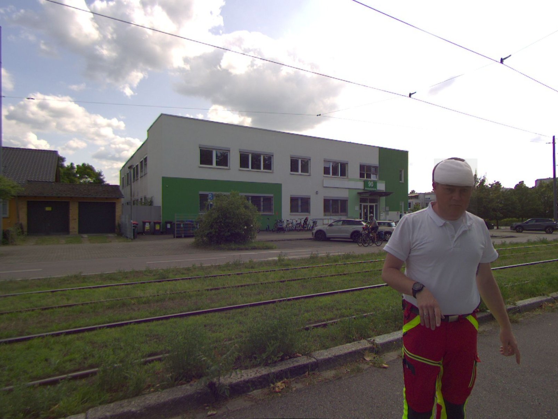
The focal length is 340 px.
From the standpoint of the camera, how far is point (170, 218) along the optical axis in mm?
27336

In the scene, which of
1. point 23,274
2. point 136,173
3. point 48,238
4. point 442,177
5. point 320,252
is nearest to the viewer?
point 442,177

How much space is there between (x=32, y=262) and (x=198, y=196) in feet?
77.6

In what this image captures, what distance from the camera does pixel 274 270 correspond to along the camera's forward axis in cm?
905

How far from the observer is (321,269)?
355 inches

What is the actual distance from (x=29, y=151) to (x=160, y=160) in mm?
13595

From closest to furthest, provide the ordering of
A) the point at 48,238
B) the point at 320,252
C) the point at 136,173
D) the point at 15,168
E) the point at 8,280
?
the point at 8,280
the point at 320,252
the point at 48,238
the point at 15,168
the point at 136,173

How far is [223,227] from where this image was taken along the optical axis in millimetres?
18388

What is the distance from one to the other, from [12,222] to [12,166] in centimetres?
949

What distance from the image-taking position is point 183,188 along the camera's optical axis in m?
28.4

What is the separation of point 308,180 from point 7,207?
24506 mm

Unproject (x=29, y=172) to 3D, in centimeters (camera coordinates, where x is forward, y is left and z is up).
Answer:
(2743, 1936, 277)

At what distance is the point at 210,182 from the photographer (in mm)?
29641

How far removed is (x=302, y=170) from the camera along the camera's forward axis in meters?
34.6

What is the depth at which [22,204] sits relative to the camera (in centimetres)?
2330

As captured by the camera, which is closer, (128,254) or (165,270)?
(165,270)

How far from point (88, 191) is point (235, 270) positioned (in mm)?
20354

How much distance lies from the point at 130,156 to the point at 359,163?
27.4m

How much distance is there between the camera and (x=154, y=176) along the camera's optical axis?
29512 millimetres

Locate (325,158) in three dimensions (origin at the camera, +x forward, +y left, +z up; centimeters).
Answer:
(3611, -499, 516)

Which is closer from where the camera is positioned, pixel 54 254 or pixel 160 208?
pixel 54 254

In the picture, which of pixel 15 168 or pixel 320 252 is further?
pixel 15 168

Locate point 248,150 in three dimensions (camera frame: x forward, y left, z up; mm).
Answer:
(31619, 2765, 5177)
